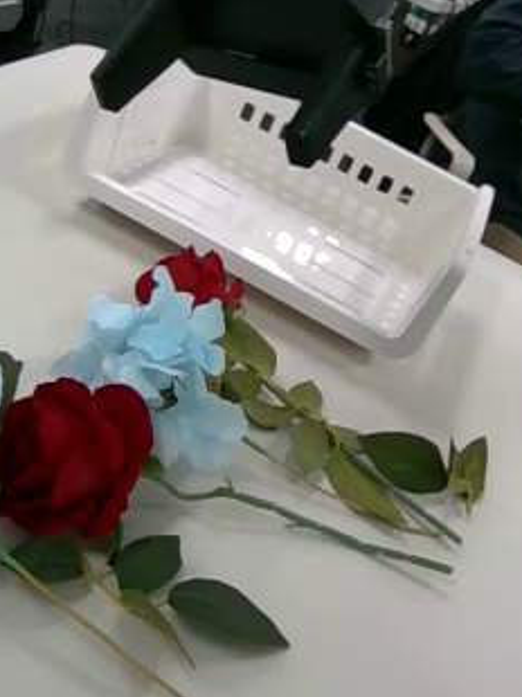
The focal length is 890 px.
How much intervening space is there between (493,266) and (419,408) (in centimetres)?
39.8

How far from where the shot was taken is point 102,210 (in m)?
0.831

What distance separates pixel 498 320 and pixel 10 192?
53.4 centimetres

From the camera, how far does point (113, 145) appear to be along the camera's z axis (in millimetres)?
834

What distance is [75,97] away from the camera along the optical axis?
1.021 m

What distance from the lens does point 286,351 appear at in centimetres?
75.6

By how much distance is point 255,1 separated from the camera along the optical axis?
1.262 feet

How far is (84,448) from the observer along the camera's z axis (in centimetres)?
48.0

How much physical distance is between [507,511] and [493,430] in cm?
10.6

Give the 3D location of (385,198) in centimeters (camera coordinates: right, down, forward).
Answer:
(13.8, -16.6, 97.1)

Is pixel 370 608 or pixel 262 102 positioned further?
pixel 262 102

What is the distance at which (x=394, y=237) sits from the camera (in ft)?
3.194

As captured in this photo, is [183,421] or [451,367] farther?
[451,367]

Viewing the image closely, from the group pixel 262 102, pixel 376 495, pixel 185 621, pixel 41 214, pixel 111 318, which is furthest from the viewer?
pixel 262 102

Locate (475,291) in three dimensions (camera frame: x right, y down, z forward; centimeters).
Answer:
(24.8, -6.7, 102.0)

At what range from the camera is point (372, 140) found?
961 millimetres

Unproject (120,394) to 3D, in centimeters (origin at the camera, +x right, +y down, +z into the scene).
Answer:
(-8.0, 2.6, 50.3)

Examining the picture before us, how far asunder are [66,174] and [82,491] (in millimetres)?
471

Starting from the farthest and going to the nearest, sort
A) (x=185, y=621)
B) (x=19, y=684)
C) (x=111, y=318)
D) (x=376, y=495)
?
(x=376, y=495), (x=111, y=318), (x=185, y=621), (x=19, y=684)

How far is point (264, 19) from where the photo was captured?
1.278 ft

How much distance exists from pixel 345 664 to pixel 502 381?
1.407 feet

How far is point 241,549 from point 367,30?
324 millimetres

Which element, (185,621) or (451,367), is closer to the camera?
(185,621)
